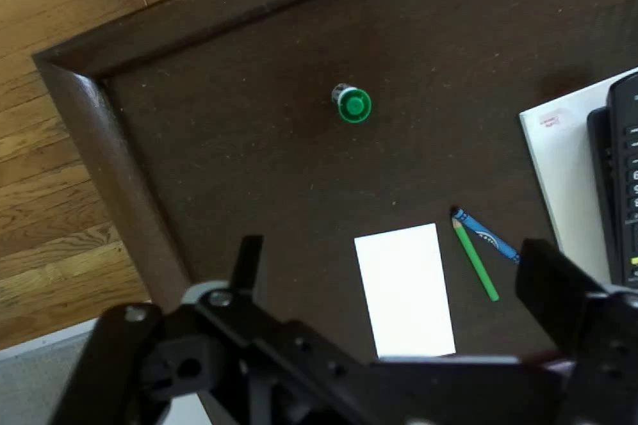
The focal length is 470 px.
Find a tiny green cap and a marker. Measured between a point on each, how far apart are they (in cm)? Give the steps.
Tiny green cap: pixel (356, 102), depth: about 26.1 cm
Marker: pixel (455, 224), depth: about 39.8 cm
Gap in the image plane: about 12.6 cm
Depth gap = 39.8 - 26.1 = 13.7 cm
Distance = sqrt(gap in the image plane^2 + depth gap^2) = sqrt(12.6^2 + 13.7^2) = 18.6 cm
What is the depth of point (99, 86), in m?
0.375
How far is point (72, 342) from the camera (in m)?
1.230
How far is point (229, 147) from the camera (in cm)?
39.0
